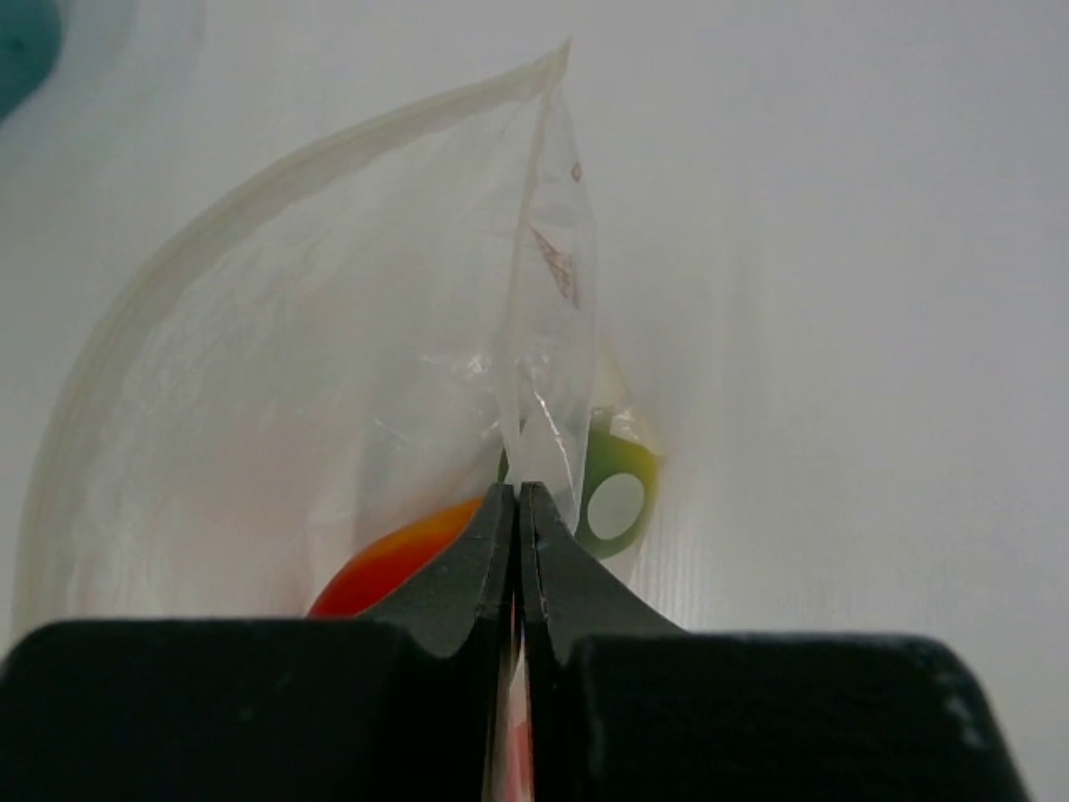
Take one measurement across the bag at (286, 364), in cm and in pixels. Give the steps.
Real span ≈ 28.5 cm
Endpoints: (52, 419), (594, 294)
Apparent span = √((594 - 52)² + (419 - 294)²) = 556 px
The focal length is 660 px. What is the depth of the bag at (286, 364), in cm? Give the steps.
Depth = focal length · real span / apparent span = 660 · 28.5 / 556 = 33.8 cm
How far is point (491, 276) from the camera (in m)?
0.346
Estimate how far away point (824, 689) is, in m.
0.032
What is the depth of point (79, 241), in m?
0.345
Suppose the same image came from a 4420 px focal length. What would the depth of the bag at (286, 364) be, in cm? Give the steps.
Depth = focal length · real span / apparent span = 4420 · 28.5 / 556 = 226.6 cm
